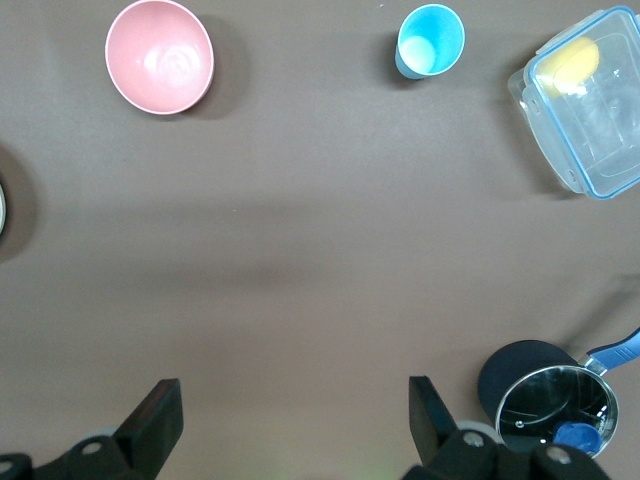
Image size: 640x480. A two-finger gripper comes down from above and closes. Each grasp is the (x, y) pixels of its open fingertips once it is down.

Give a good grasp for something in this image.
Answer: [[400, 80], [413, 62]]

